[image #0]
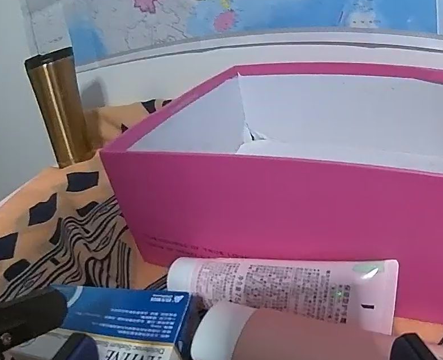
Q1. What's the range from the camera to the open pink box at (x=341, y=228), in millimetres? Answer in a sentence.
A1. The open pink box at (x=341, y=228) has a depth from the camera of 179 millimetres.

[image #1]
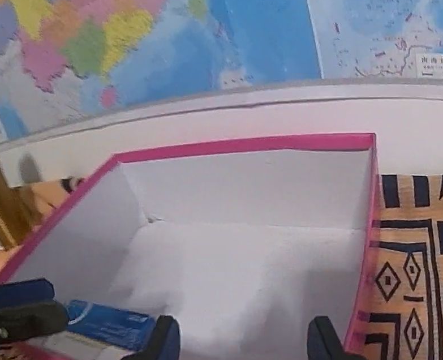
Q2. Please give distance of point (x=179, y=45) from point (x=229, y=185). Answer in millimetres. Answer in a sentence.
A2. Point (x=229, y=185) lies at a distance from point (x=179, y=45) of about 161 millimetres.

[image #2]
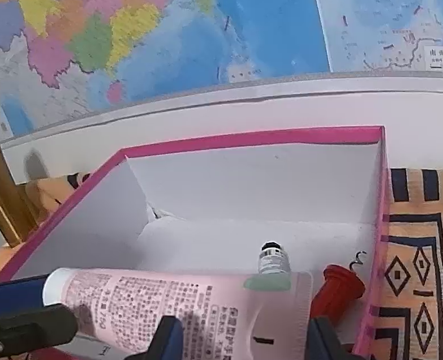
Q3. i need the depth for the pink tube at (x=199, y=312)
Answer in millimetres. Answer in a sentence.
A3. The distance from the camera to the pink tube at (x=199, y=312) is 128 millimetres.

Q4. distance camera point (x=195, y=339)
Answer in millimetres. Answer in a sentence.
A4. As far as I can tell, point (x=195, y=339) is 125 millimetres from the camera.

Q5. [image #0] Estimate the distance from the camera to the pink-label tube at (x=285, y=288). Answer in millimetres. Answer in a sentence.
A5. The z-distance from the camera to the pink-label tube at (x=285, y=288) is 191 millimetres.

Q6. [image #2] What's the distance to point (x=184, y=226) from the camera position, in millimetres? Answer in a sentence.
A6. The distance between the lens and point (x=184, y=226) is 413 millimetres.

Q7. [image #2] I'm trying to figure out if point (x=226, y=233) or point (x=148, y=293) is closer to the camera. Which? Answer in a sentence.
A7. In the comparison between point (x=226, y=233) and point (x=148, y=293), the closer to the camera is point (x=148, y=293).

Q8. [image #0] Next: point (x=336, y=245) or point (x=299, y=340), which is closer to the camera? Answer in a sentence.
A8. When point (x=336, y=245) and point (x=299, y=340) are compared by distance to the camera, the closer is point (x=299, y=340).

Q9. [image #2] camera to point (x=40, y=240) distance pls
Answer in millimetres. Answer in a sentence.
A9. The picture puts point (x=40, y=240) at a depth of 302 millimetres.

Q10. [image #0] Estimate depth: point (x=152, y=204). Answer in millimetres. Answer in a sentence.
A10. Looking through the camera, point (x=152, y=204) is about 242 millimetres away.

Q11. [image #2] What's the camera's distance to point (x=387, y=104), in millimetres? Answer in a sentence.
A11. In camera coordinates, point (x=387, y=104) has a depth of 288 millimetres.

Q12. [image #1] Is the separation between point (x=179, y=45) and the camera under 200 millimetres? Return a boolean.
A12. false

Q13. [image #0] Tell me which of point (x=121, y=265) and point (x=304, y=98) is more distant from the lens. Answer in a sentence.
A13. Comparing point (x=304, y=98) and point (x=121, y=265), the more distant object is point (x=304, y=98).

